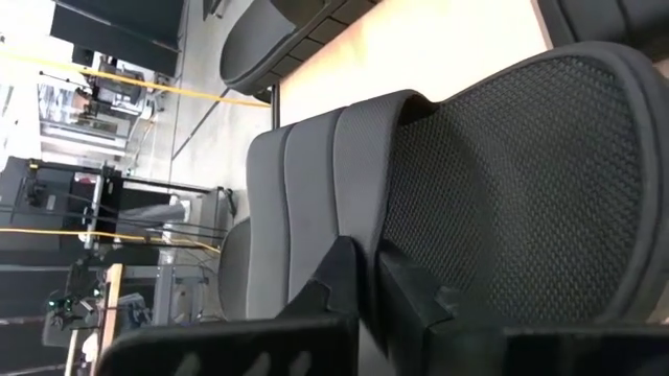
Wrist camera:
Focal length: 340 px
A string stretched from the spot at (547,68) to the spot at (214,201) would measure 3.3 metres.
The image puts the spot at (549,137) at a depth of 0.1 metres.
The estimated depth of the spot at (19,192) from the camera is 2.3 metres.
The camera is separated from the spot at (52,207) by 2.4 metres.
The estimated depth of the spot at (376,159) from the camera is 0.1 metres.
